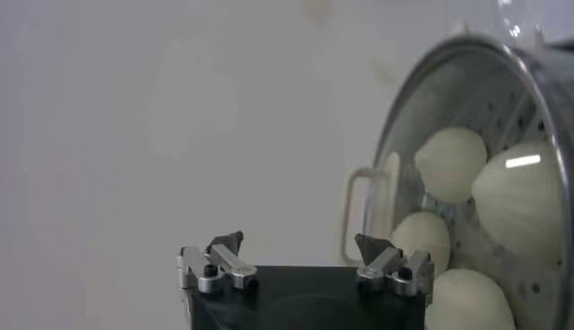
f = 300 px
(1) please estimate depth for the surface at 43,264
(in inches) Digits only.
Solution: 24.1
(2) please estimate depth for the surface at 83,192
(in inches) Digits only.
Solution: 25.4
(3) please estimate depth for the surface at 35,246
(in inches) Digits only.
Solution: 24.4
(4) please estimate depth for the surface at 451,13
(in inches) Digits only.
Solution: 28.3
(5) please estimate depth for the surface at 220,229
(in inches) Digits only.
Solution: 24.4
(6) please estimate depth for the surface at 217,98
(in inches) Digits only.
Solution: 26.8
